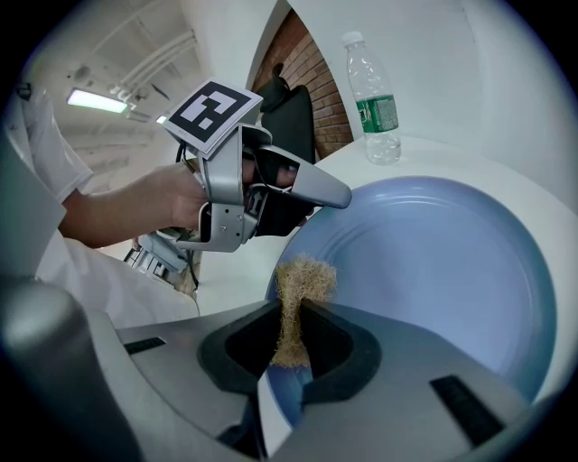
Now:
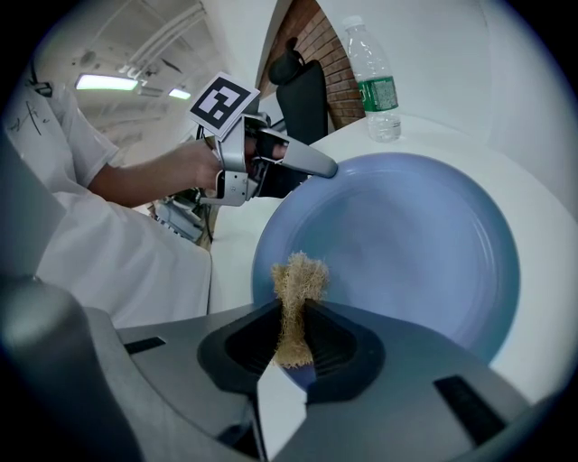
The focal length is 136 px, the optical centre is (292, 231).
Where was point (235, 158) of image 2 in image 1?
[227, 184]
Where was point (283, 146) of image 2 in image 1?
[289, 170]
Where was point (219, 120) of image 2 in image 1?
[207, 130]
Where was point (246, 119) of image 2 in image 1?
[244, 130]
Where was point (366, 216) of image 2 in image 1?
[392, 253]
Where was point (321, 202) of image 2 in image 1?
[334, 239]
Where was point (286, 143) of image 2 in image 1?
[295, 165]
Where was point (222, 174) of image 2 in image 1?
[208, 208]
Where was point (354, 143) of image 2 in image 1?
[352, 168]
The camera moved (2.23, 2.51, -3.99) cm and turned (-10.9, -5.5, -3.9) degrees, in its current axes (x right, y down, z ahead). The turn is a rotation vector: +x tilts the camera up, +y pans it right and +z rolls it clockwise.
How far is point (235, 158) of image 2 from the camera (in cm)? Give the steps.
Same point in image 1: (227, 184)
Lens distortion: too large to triangulate
Estimated depth ≈ 12.4 cm
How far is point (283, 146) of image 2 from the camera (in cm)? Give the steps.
Same point in image 1: (289, 170)
Lens distortion: too large to triangulate
Estimated depth ≈ 14.0 cm
